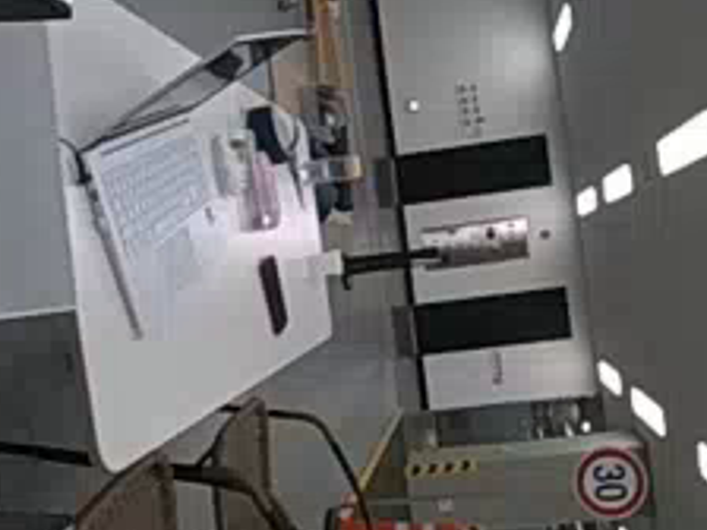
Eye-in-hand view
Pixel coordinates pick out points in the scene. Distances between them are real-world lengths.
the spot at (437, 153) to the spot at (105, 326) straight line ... 7.71 m
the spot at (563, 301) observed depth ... 8.29 m
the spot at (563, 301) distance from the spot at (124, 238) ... 7.97 m
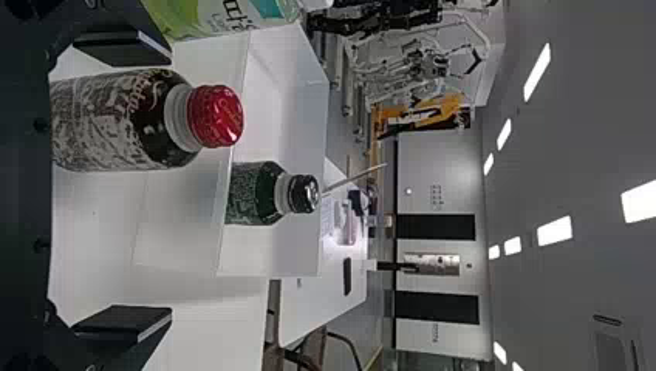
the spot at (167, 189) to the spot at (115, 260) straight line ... 0.07 m
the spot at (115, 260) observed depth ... 0.27 m
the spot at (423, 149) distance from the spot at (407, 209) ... 1.36 m
